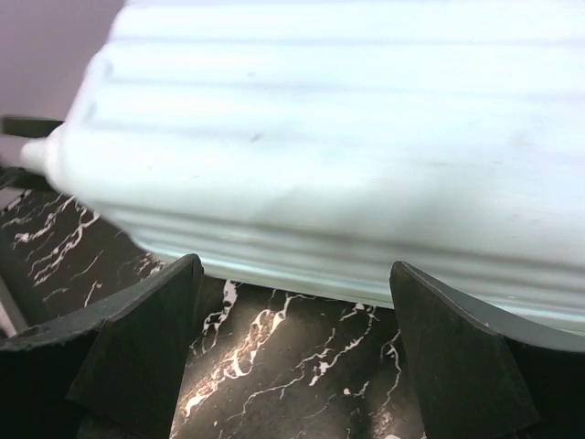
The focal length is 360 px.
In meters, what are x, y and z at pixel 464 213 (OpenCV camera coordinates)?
(0.069, -0.004, 0.146)

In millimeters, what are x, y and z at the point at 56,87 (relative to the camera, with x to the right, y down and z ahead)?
(-337, -191, 497)

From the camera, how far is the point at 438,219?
15.0cm

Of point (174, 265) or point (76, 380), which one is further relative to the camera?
point (174, 265)

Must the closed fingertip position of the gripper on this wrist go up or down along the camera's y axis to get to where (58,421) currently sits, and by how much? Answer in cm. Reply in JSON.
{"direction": "down", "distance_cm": 1.7}

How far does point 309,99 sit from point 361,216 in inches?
2.47

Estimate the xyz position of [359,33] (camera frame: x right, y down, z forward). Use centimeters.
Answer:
(3.3, -9.8, 18.3)

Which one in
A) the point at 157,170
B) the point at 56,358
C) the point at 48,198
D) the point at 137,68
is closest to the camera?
the point at 56,358

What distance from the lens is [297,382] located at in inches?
13.84

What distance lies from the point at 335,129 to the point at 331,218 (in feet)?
0.13

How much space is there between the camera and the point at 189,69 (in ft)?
0.64

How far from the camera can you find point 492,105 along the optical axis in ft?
0.51

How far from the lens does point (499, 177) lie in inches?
5.69

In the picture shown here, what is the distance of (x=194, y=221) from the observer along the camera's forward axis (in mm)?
199

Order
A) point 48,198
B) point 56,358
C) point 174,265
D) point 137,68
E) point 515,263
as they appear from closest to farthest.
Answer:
1. point 56,358
2. point 174,265
3. point 515,263
4. point 137,68
5. point 48,198

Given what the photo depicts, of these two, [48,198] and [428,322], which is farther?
[48,198]

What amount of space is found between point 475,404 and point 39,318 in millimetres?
496

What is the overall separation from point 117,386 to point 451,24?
20.3cm

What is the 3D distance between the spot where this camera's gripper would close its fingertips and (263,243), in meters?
0.06

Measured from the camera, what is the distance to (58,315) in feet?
1.38

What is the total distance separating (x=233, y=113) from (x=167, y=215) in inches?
2.64

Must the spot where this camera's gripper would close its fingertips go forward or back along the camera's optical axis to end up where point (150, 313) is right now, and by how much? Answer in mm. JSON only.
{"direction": "back", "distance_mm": 49}

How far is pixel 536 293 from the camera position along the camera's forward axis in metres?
0.18

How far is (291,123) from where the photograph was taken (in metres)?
0.17

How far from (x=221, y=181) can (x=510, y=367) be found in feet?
0.45

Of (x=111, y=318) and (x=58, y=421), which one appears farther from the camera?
(x=111, y=318)

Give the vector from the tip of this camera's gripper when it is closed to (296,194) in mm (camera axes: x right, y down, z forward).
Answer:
(2, -33, 14)
